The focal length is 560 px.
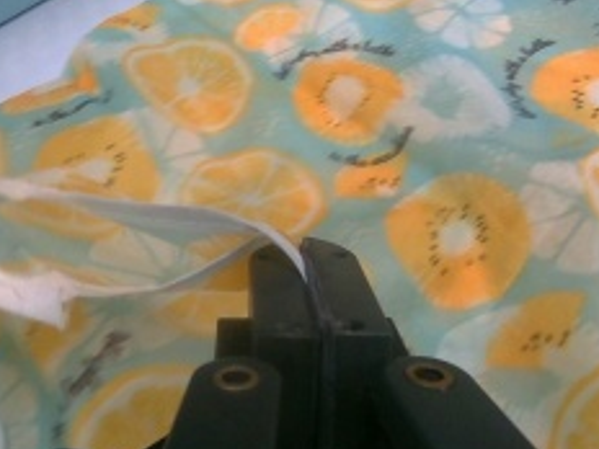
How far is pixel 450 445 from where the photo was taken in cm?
6.1

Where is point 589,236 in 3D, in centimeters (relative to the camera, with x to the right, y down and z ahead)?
(9.4, 0.4, 19.1)

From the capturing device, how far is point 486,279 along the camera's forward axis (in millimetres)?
187

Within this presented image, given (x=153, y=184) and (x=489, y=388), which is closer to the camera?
(x=489, y=388)

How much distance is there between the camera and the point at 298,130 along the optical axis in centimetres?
22.1

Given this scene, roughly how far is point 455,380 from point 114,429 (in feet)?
0.401

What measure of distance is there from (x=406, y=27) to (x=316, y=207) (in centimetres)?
9.5

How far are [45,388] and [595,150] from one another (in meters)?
0.203

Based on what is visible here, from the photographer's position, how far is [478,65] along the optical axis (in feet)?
0.756

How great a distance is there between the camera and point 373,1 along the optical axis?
0.830 ft

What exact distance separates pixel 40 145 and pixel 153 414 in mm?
119

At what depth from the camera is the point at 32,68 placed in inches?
9.90

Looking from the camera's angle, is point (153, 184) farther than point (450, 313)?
Yes

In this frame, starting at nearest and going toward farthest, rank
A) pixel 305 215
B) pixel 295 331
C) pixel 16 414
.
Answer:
pixel 295 331 → pixel 16 414 → pixel 305 215

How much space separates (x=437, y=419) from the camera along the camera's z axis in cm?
6.5

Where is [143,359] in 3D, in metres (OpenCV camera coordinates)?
(-0.049, 0.042, 0.170)

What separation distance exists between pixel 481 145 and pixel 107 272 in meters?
0.139

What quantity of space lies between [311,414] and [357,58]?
185mm

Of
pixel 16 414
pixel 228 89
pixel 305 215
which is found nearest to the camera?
pixel 16 414

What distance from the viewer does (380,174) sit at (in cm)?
20.8

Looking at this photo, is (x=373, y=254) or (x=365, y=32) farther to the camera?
(x=365, y=32)

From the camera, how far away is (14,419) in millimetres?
167

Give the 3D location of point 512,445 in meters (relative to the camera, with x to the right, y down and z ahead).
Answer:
(0.023, 0.024, 0.061)
